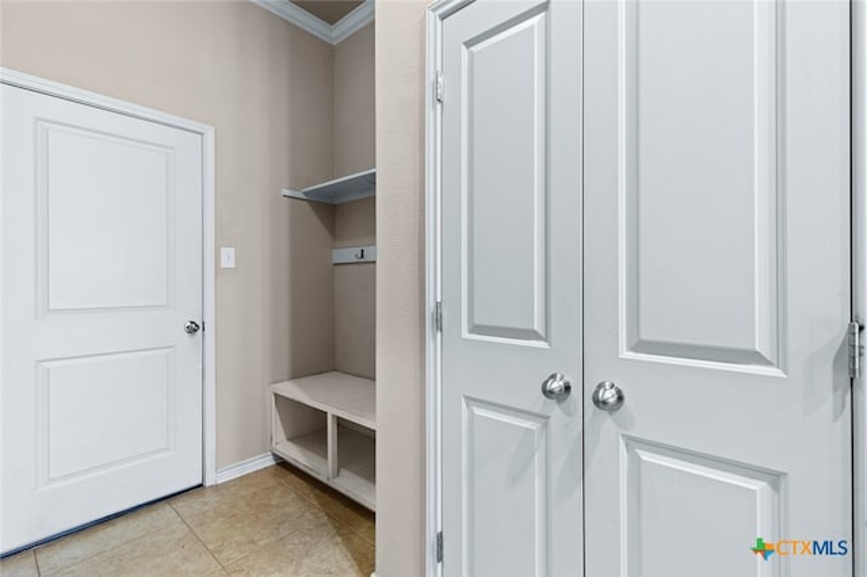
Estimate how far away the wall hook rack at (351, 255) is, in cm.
279.3
